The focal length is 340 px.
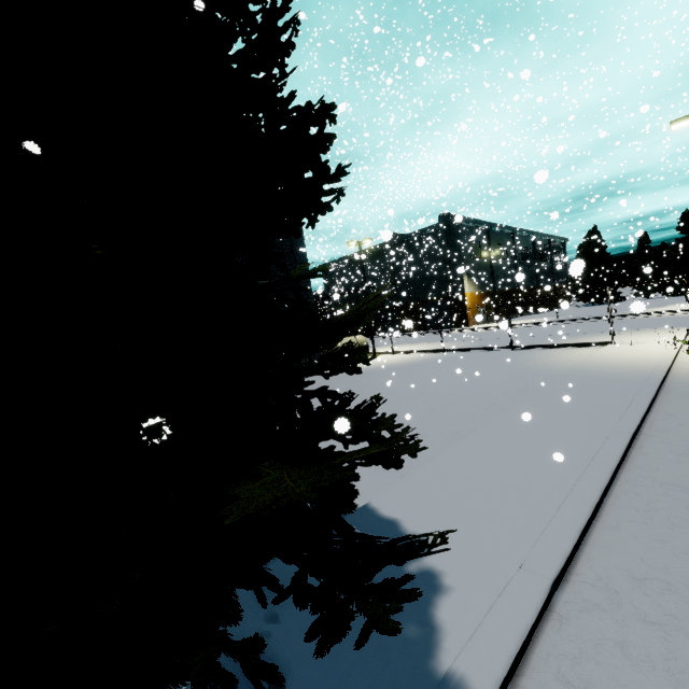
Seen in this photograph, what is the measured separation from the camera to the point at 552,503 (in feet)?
16.8

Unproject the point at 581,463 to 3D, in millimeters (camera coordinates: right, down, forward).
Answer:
(4231, 2120, 6141)

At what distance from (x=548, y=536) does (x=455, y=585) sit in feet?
4.79

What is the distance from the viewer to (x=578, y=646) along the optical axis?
10.3 feet

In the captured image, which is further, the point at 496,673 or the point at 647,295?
the point at 647,295

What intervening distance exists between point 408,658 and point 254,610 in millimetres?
1773

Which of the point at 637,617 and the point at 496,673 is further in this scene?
the point at 637,617

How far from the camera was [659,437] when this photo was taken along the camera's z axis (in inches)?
278

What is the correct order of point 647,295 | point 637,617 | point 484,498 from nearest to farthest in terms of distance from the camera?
point 637,617
point 484,498
point 647,295

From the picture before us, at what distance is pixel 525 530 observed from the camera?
457 centimetres

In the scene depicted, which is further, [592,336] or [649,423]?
[592,336]

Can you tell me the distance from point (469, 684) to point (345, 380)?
16.9 metres

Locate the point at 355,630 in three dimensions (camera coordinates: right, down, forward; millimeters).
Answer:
(113, 2860, 3447)

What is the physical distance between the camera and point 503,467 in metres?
6.40

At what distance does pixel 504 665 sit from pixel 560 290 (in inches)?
3631

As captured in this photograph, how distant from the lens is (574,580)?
12.7 feet

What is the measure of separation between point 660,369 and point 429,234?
4491 cm

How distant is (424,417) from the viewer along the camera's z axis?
1067 cm

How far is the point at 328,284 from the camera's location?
7138 centimetres

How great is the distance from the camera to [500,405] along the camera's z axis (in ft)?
35.4

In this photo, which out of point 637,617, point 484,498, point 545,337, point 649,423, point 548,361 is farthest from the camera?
point 545,337

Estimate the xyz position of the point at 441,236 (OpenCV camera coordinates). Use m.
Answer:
(13.87, -15.40, 49.03)

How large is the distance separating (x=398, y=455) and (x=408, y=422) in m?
6.82
